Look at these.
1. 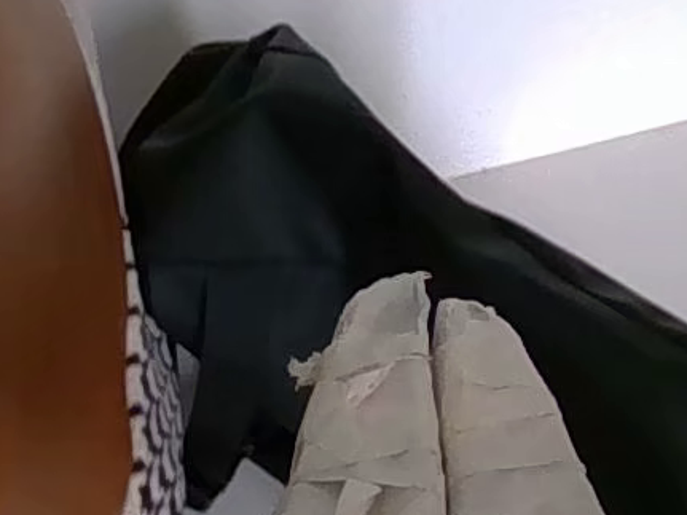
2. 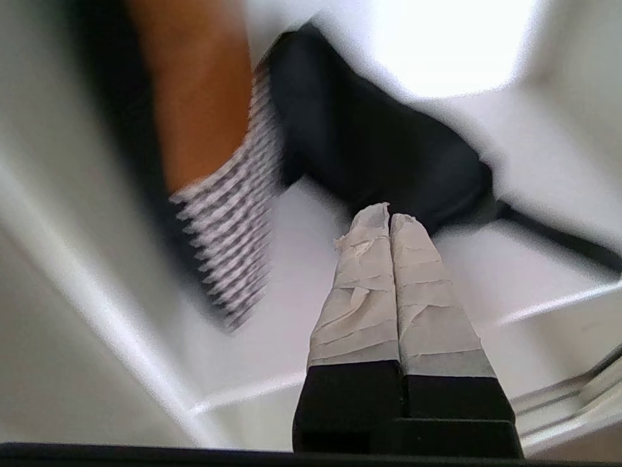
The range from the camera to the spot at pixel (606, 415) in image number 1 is 34.0 centimetres.
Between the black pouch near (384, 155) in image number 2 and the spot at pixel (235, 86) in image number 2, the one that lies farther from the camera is the black pouch near (384, 155) in image number 2.
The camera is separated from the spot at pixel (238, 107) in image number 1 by 41.3 centimetres.
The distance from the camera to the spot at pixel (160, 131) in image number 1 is 42.9 centimetres.
